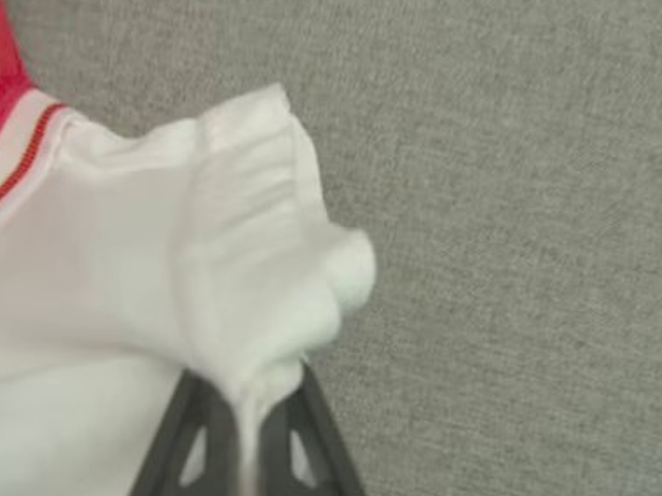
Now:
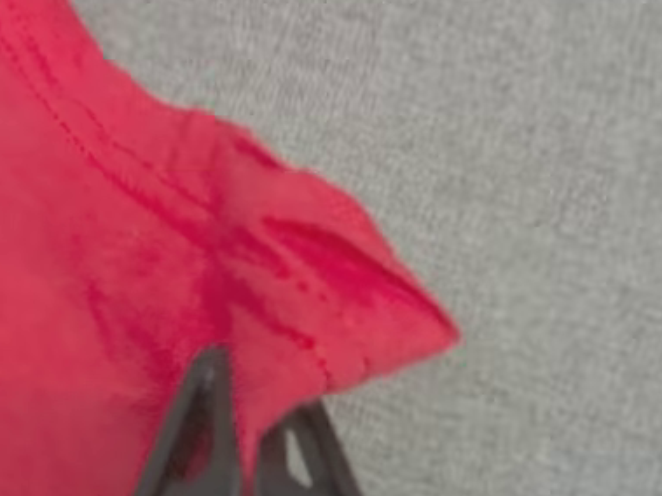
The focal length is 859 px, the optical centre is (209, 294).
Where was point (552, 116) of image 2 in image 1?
[570, 18]
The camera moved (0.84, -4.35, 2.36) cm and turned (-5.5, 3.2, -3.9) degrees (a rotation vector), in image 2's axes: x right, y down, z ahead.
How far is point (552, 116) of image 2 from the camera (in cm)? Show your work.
Same point in image 1: (570, 18)
Lens distortion: small
Corrected for the turn = (570, 18) rotated by (5.5, -3.2, 3.9) degrees = (547, -44)
Disparity in y = -44 − 116 = -160 px
Pixels from centre = -44 − 294 = -338 px
Depth = (focal length × move down − pixels from centre × move ahead) ÷ disparity = (859 × (-4.35) − (-338) × 2.36) ÷ (-160) = (-3736.65 − (-797.68)) ÷ (-160) = -2938.97 ÷ (-160) = 18.4 cm
